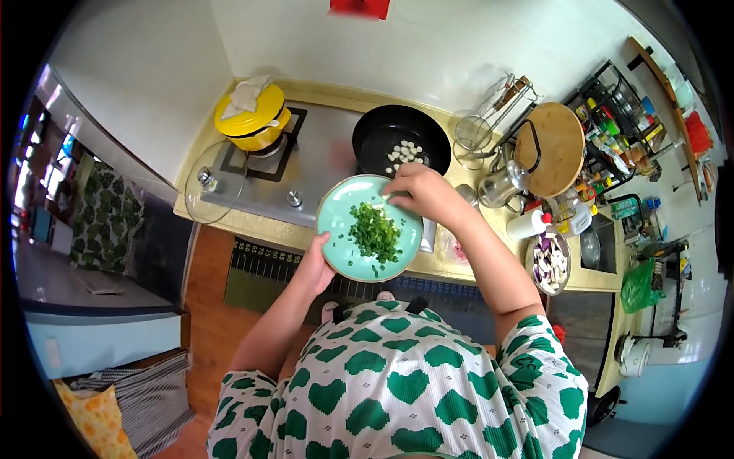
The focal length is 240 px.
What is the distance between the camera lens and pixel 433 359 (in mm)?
242

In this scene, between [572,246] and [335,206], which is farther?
[572,246]

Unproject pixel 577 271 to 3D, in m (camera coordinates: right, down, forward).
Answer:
(0.932, 0.238, 0.761)

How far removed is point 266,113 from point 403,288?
49.72 inches

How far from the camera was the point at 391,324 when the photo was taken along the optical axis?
368 millimetres

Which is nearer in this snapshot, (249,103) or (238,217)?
(249,103)

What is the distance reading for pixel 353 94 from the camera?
0.783m

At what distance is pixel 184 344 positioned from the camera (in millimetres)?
1028

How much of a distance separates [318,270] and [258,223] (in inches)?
13.71

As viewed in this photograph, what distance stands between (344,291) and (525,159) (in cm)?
122.1

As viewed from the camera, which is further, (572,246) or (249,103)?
(572,246)

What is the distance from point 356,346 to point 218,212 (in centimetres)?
57.4

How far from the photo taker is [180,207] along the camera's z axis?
608 mm

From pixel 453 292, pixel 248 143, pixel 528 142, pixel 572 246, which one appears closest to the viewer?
pixel 248 143

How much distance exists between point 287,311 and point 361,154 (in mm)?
475

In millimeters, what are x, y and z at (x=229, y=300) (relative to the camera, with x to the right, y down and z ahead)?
(-906, 509, 1211)

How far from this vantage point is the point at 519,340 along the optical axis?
0.259m

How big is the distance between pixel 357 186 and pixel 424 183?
0.134m

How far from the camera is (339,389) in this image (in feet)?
0.682

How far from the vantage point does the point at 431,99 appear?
893 mm

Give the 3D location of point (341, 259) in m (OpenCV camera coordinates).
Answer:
(-0.060, 0.074, 0.420)

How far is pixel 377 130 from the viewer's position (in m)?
0.664

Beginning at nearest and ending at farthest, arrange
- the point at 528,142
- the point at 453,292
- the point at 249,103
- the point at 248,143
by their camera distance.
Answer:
the point at 249,103 < the point at 248,143 < the point at 528,142 < the point at 453,292
